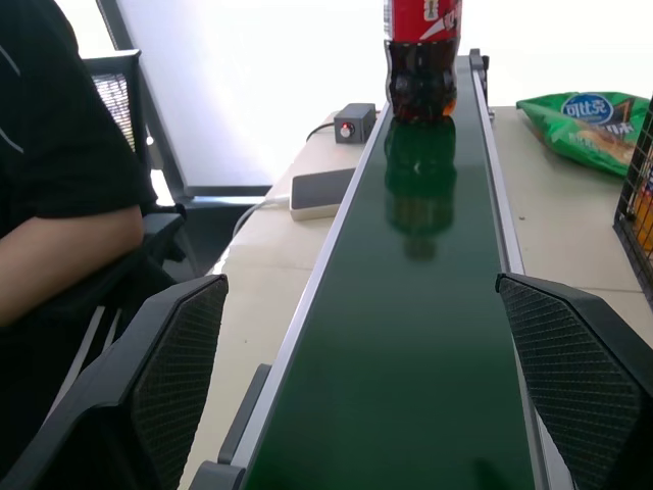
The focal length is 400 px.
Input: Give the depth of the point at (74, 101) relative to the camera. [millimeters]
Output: 437 mm
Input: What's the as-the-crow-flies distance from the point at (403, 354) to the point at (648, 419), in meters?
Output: 0.093 m
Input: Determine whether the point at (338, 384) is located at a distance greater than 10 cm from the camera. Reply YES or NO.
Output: YES
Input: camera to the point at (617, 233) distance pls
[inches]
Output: 12.6 in
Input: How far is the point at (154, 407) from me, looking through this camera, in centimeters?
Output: 6.3 cm
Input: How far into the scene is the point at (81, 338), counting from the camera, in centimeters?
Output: 54.1 cm
